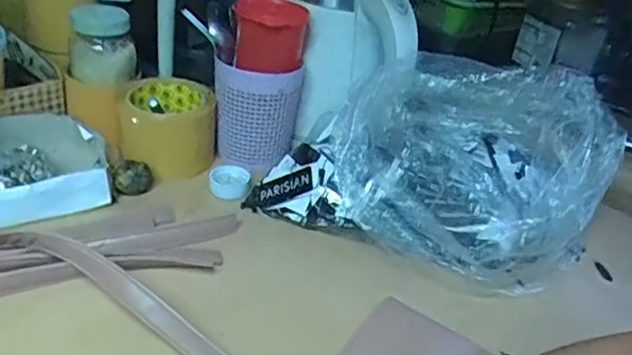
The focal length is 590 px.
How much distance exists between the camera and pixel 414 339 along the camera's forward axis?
41.4cm

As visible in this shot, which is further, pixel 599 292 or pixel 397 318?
pixel 599 292

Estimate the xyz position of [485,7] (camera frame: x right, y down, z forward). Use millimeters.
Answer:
(294, -293, 1020)

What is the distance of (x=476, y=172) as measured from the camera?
48.7 centimetres

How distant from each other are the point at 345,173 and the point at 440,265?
4.58 inches

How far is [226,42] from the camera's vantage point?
646mm

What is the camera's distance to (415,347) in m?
0.41

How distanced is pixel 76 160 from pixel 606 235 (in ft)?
1.89

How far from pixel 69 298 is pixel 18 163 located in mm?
185

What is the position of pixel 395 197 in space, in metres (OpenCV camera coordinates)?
(0.071, 0.018, 0.529)

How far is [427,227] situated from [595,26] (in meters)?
0.68

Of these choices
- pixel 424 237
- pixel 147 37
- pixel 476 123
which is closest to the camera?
pixel 424 237

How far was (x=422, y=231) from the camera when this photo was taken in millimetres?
518

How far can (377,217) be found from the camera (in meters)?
0.53

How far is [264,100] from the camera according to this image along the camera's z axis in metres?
0.62

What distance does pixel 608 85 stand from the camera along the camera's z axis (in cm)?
107.7

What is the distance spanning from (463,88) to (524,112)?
7.8 centimetres

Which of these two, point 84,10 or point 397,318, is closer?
point 397,318

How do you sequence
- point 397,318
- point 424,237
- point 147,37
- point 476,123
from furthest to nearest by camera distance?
point 147,37 → point 476,123 → point 424,237 → point 397,318

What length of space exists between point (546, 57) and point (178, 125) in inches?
27.59

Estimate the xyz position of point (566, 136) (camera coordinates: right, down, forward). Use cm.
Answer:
(25.3, -4.1, 59.2)

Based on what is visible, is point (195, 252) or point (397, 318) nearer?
point (397, 318)

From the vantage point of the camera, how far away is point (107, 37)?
2.068 ft
